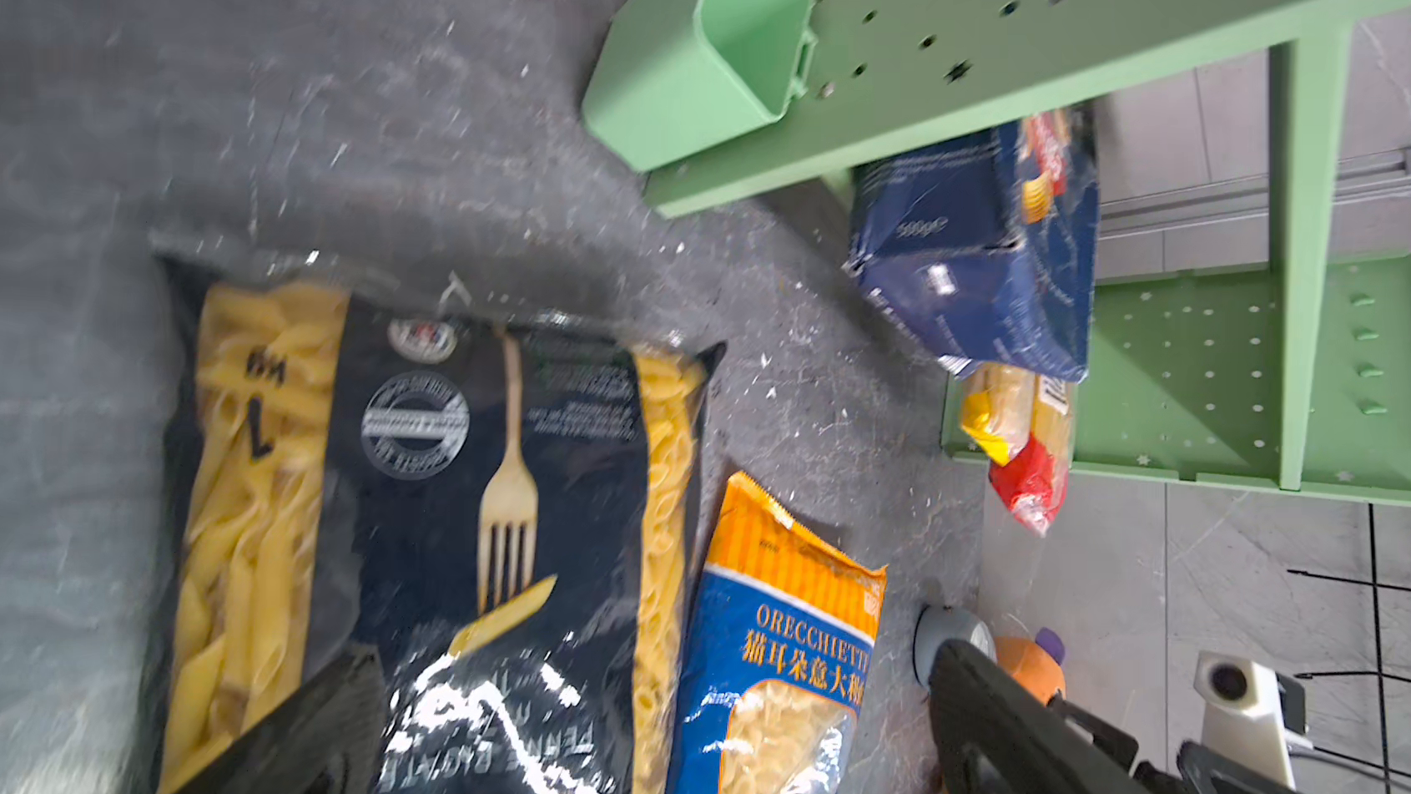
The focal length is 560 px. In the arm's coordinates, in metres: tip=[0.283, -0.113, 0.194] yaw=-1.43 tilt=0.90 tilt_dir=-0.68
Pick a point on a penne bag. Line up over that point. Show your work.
Penne bag: pixel (435, 484)
Spot straight below the gripper: (417, 567)
Offset right in the picture ≈ 0.004 m
Offset up in the picture ≈ 0.023 m
Picture right, in the arm's axes = (cos(yaw), sin(yaw)) = (cos(-1.43), sin(-1.43)) = (0.140, -0.990)
Picture up, in the arm's axes = (-sin(yaw), cos(yaw)) = (0.990, 0.140)
Move = offset right · picture right + offset up · picture up = 0.004 · (0.140, -0.990) + 0.023 · (0.990, 0.140) = (0.023, -0.001) m
New position = tip + move = (0.283, -0.113) + (0.023, -0.001) = (0.306, -0.114) m
Length of the move = √(0.023² + (-0.001)²) = 0.023 m
Already lined up (within 0.02 m)? 0.023 ≥ 0.02, so no
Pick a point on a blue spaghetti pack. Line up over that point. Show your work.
Blue spaghetti pack: pixel (791, 603)
Spot straight below the gripper: (417, 567)
Offset right in the picture ≈ 0.258 m
Offset up in the picture ≈ -0.072 m
Picture right, in the arm's axes = (cos(yaw), sin(yaw)) = (cos(-1.43), sin(-1.43)) = (0.140, -0.990)
Picture up, in the arm's axes = (-sin(yaw), cos(yaw)) = (0.990, 0.140)
Move = offset right · picture right + offset up · picture up = 0.258 · (0.140, -0.990) + (-0.072) · (0.990, 0.140) = (-0.035, -0.265) m
New position = tip + move = (0.283, -0.113) + (-0.035, -0.265) = (0.248, -0.378) m
Length of the move = √((-0.035)² + (-0.265)²) = 0.267 m
Already lined up (within 0.02 m)? 0.267 ≥ 0.02, so no
